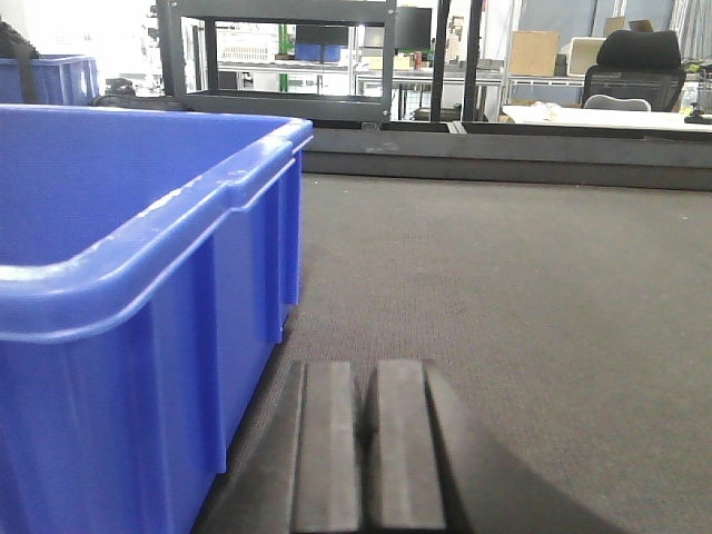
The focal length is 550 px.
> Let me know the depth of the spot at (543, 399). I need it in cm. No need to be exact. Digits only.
39
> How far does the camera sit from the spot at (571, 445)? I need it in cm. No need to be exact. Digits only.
34
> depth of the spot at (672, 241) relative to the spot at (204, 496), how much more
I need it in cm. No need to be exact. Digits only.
42
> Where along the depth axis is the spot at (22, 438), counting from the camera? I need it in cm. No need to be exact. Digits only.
18
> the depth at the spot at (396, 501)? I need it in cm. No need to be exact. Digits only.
7
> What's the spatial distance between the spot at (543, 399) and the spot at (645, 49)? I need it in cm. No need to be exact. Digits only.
301
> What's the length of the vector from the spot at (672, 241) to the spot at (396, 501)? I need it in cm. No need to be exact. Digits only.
75
